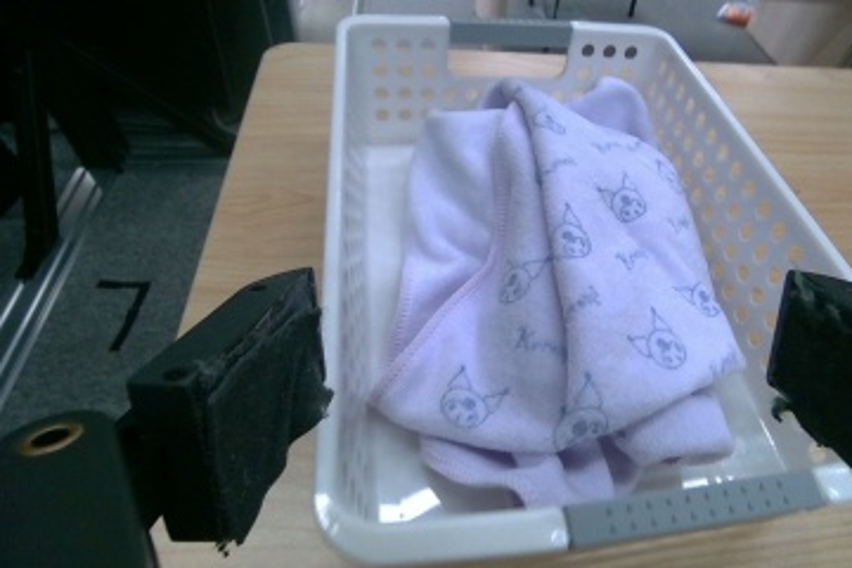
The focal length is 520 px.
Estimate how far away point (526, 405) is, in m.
0.207
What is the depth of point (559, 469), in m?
0.205
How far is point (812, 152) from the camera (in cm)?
42.0
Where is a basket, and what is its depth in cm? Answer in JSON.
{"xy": [737, 491], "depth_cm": 14.6}
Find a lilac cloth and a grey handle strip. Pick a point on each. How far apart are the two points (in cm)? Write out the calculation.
Lilac cloth: pixel (562, 339), depth ≈ 20.7 cm
Grey handle strip: pixel (656, 514), depth ≈ 13.9 cm
Gap across the image ≈ 4.4 cm
Depth gap = 20.7 - 13.9 = 6.8 cm
Straight-line distance = √(gap across the image² + depth gap²) = √(4.4² + 6.8²) = 8.1 cm
